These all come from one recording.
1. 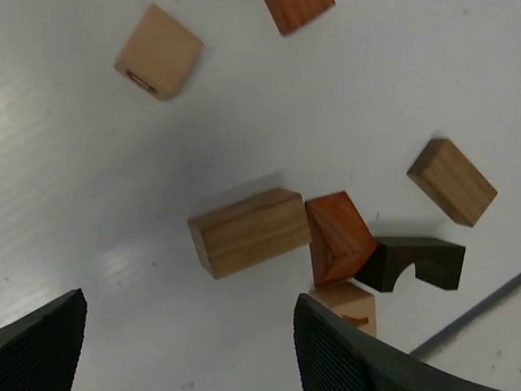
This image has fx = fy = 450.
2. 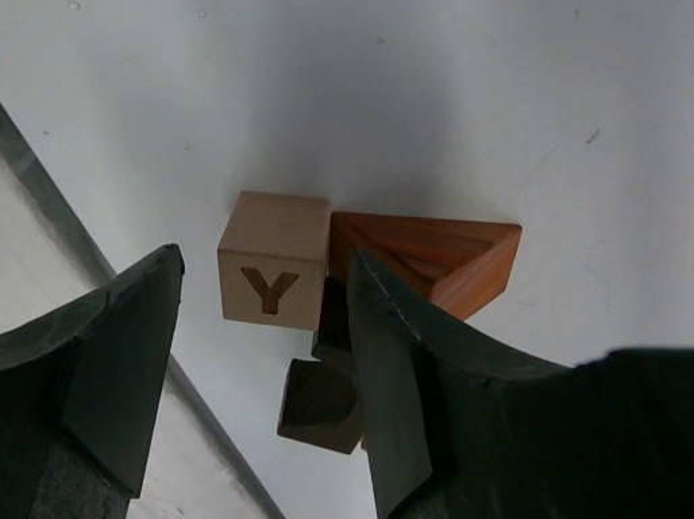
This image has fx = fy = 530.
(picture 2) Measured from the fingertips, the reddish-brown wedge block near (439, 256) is 5 cm away.
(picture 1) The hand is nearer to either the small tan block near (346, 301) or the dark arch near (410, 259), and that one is the small tan block.
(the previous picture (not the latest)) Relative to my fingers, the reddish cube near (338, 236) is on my right.
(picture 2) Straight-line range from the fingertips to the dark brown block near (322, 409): 8 cm.
